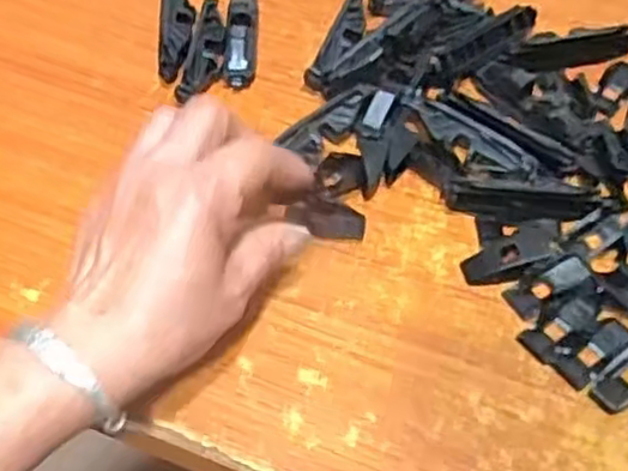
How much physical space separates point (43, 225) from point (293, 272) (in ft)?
0.439

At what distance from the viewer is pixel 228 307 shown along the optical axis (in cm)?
34.3

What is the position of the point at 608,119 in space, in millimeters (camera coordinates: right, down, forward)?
(160, -62, 483)

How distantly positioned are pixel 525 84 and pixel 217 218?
0.770 ft

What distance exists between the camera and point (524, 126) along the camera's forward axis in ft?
1.530

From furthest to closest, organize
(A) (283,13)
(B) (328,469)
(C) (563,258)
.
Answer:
(A) (283,13), (C) (563,258), (B) (328,469)

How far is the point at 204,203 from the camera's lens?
1.073 ft

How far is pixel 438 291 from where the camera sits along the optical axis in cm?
41.5

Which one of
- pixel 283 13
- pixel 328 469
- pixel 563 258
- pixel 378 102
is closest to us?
pixel 328 469

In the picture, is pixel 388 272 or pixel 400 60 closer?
pixel 388 272

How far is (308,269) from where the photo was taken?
415mm

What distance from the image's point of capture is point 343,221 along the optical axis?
433 millimetres

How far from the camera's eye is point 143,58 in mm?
494

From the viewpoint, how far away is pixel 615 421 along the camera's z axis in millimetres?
382

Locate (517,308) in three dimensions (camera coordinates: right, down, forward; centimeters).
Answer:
(9.7, 3.6, 41.1)

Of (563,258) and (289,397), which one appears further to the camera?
(563,258)

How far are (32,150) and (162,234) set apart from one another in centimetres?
16.5

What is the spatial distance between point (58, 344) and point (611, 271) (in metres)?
0.268

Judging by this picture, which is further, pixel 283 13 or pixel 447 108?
pixel 283 13

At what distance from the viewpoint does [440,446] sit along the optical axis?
1.204ft

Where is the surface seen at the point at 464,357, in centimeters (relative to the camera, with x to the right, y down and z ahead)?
(7.0, 5.8, 39.3)

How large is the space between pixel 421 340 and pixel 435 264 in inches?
1.81

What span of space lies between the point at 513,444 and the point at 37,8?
0.379 m
